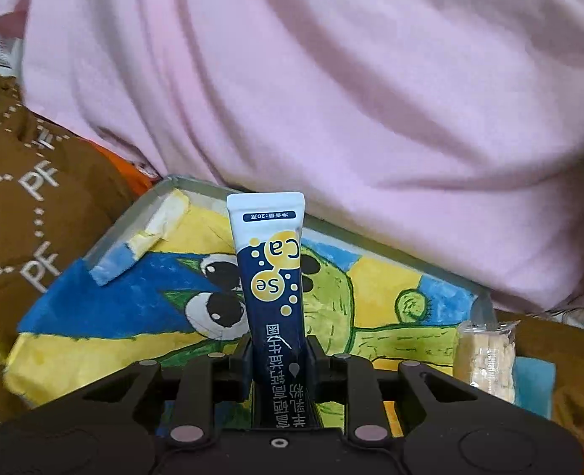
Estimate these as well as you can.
Along the viewing direction, how far away is point 310,239?
Options: 31 centimetres | 18 centimetres | 91 centimetres | 53 centimetres
Answer: 31 centimetres
Work out which of point 265,182 and point 388,360 is closer to the camera.
Options: point 265,182 | point 388,360
Answer: point 388,360
I need the actual distance from point 532,338 to point 394,49, not the on-screen one.
Options: 55 centimetres | 100 centimetres | 30 centimetres | 16 centimetres
Answer: 30 centimetres
Give the depth of point 394,49 relative to the camera.
Options: 22 centimetres | 15 centimetres | 33 centimetres
Answer: 22 centimetres
What's the range from the camera to point 532,338?
Options: 14 centimetres | 23 centimetres
Answer: 23 centimetres
camera distance: point 422,279 less than point 40,254?
Options: Yes | No
Answer: No
